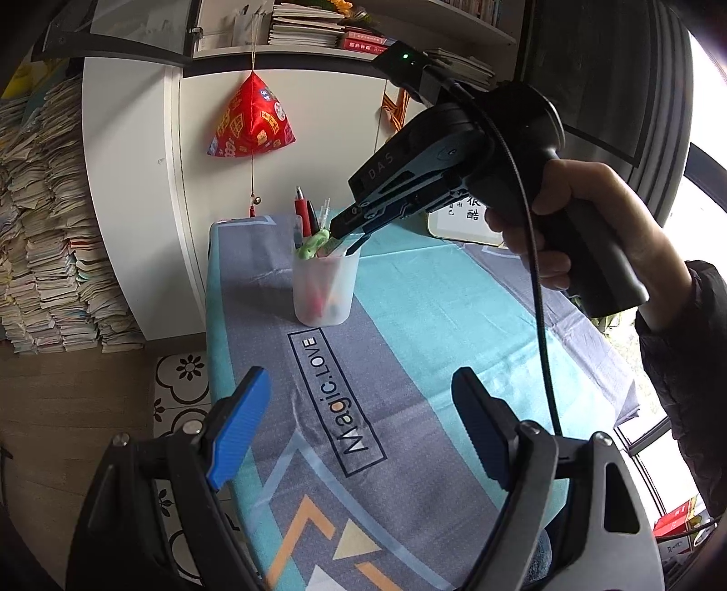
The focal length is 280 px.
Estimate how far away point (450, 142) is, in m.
0.11
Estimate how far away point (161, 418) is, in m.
0.60
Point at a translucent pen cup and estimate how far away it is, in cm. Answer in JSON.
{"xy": [324, 282], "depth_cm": 26.9}
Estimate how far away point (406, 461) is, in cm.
20.5
